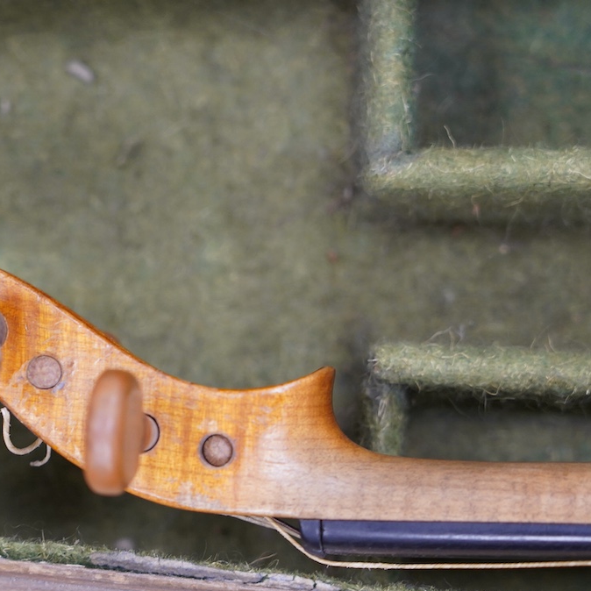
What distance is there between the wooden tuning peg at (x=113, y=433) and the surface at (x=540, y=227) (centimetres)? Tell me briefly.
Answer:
approx 14.7 centimetres
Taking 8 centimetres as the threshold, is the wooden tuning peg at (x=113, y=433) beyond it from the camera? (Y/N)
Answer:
Y.
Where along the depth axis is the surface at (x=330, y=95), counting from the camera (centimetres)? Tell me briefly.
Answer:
Around 29.9 centimetres.
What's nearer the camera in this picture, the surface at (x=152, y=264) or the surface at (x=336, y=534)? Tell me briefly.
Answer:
The nearer one is the surface at (x=336, y=534).
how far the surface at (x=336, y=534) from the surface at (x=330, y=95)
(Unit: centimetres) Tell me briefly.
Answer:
About 12.1 centimetres.
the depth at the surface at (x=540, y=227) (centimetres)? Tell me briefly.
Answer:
Roughly 29.2 centimetres from the viewpoint.
